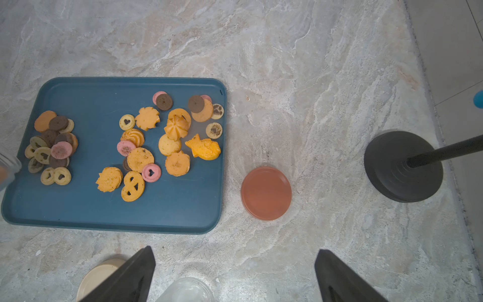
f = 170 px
Query: When the gripper slides sideways to push the beige lid at x=101, y=272, which side of the gripper leads, right or left, from the camera's view?
Result: left
Query: In the camera's view, shifting the gripper which way, right or left, would widen the sideways gap to the beige lid at x=101, y=272?
Result: right
